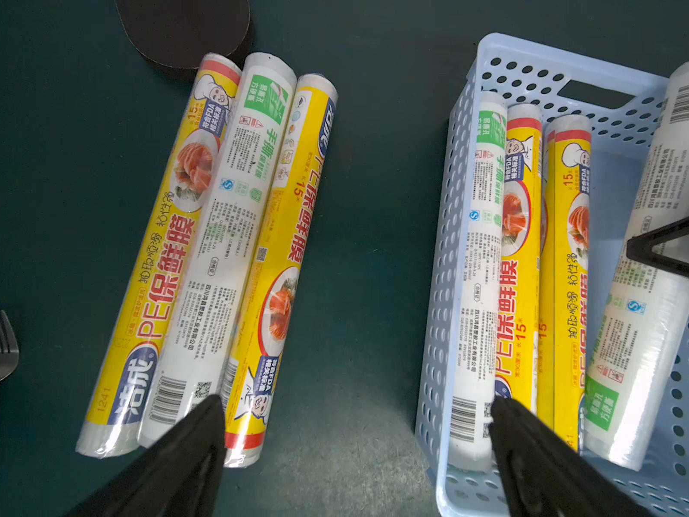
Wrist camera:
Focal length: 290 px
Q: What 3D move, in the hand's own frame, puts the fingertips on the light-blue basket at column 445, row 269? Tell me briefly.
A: Go 6.7 cm right, 3.0 cm down and 14.2 cm forward.
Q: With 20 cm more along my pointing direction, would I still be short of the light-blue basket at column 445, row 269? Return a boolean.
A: false
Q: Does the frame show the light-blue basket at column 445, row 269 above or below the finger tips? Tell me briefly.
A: In the frame, the light-blue basket at column 445, row 269 is above the finger tips.
